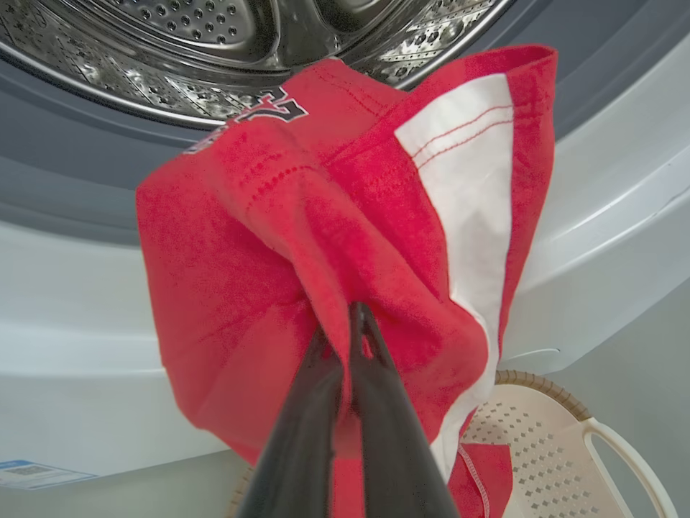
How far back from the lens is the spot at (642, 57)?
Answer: 12.5 centimetres.
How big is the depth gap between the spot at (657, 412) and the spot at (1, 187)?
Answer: 28.4 centimetres.
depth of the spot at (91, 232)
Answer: 13.2 centimetres.
